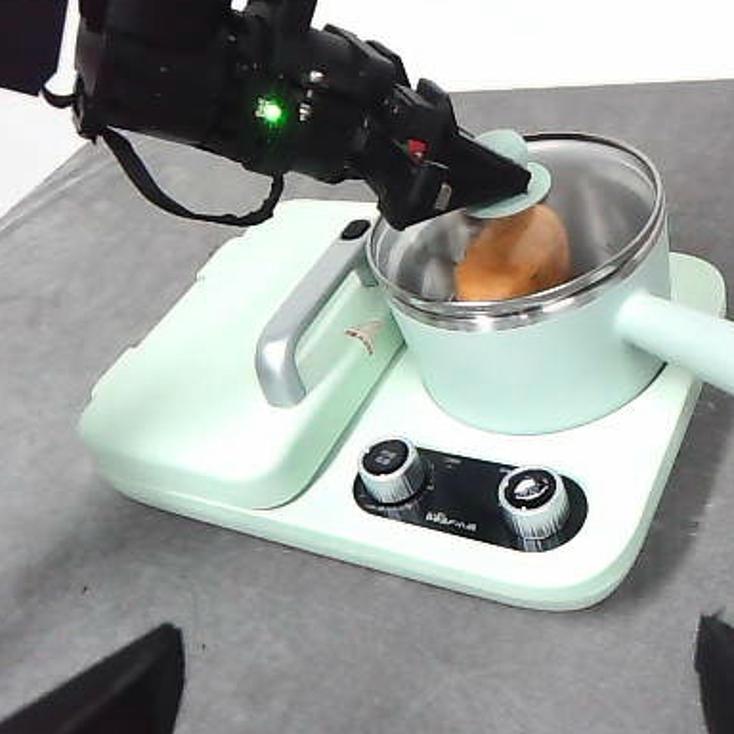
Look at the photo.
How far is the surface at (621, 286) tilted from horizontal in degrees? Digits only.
79

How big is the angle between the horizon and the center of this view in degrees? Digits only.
39

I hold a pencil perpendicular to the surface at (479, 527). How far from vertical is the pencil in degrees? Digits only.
5

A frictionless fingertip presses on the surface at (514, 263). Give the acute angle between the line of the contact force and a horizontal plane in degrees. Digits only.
73

